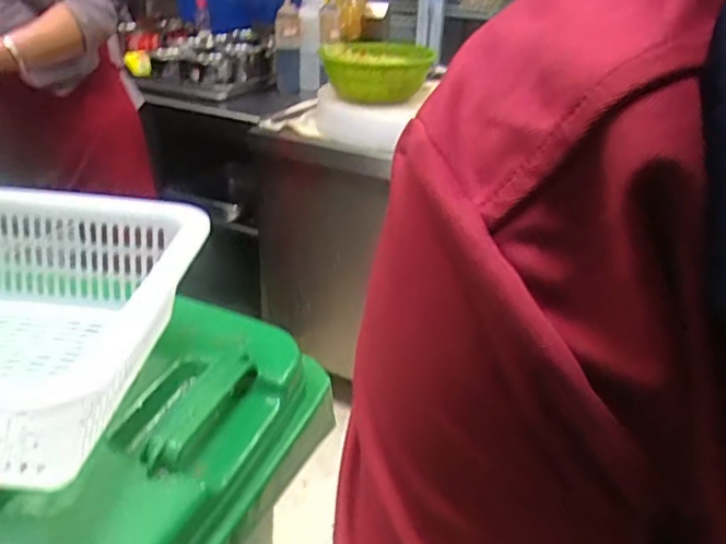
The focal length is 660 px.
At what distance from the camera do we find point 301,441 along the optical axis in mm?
552

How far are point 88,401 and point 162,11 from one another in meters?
2.15

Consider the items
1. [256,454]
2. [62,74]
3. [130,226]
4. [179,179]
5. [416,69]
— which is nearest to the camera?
[256,454]

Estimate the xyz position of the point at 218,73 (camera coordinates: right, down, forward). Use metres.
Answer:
(-0.387, -0.531, 1.762)

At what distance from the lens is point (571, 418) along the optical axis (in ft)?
0.55

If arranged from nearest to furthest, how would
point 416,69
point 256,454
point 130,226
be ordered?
1. point 256,454
2. point 130,226
3. point 416,69

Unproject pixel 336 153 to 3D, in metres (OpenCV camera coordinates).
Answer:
(-0.063, -0.280, 1.555)

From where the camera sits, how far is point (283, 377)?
552 mm

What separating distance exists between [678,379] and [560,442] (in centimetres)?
3.5

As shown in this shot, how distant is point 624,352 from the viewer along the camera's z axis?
0.513 feet

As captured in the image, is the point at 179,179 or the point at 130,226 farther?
the point at 179,179

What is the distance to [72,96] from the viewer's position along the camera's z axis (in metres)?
1.31

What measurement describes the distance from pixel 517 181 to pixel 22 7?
131.9 cm

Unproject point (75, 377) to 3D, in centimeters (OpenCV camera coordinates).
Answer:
(-22.6, 8.3, 51.8)

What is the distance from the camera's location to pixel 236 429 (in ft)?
1.66

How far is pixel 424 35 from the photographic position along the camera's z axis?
2.72 meters

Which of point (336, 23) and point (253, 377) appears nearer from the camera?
point (253, 377)

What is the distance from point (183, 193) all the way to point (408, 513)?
1.81 m

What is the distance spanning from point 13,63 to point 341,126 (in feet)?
2.27

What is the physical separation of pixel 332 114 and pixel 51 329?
109.4cm

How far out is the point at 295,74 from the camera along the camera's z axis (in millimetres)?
1905

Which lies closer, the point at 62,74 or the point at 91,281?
the point at 91,281

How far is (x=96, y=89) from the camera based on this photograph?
1335mm
